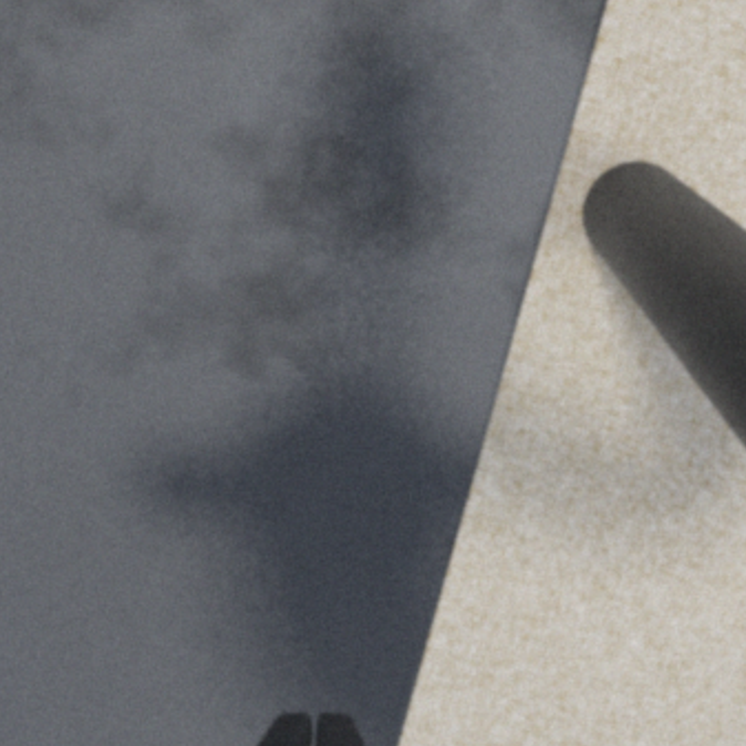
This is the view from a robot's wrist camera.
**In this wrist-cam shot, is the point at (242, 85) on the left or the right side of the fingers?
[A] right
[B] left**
B

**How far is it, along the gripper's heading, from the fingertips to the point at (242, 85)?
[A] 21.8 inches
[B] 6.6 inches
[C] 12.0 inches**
B

